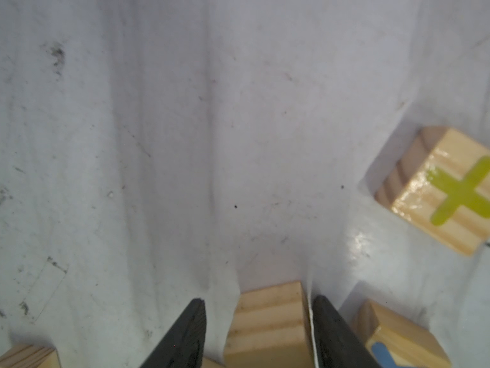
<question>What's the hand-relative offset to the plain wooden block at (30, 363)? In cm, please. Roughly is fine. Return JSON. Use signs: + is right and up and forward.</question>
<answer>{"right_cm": -13, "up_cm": -5, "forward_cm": 1}</answer>
